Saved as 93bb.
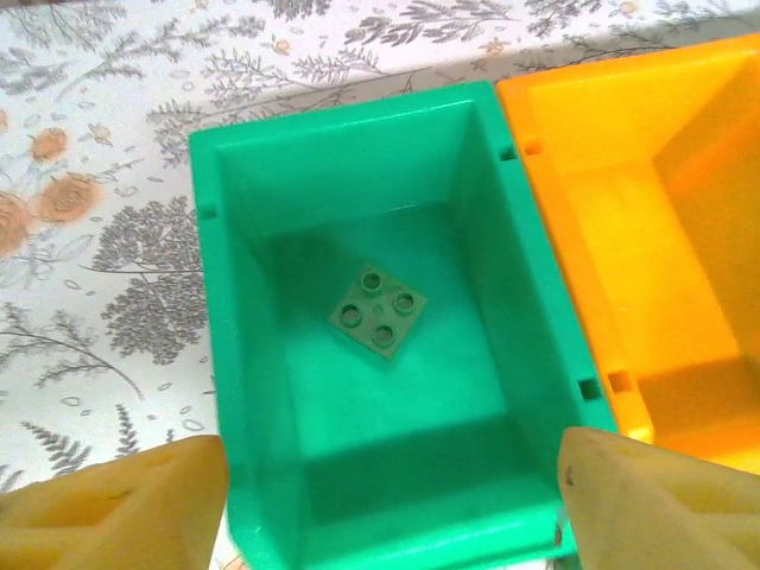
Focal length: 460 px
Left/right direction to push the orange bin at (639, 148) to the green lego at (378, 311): left.
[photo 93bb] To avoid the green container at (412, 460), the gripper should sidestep left.
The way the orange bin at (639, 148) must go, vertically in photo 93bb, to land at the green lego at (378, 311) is down.
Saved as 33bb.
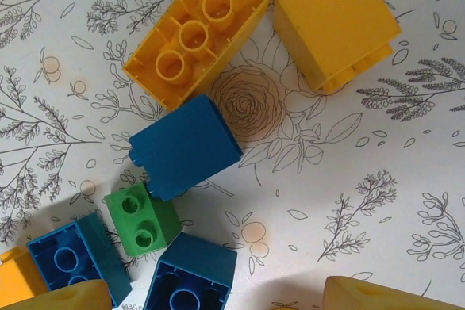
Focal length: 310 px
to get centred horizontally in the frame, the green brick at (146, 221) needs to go right.
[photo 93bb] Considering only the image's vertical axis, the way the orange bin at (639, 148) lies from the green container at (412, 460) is up.
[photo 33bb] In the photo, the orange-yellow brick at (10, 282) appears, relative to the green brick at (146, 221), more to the left.
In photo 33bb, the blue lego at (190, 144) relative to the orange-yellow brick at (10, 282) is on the right.
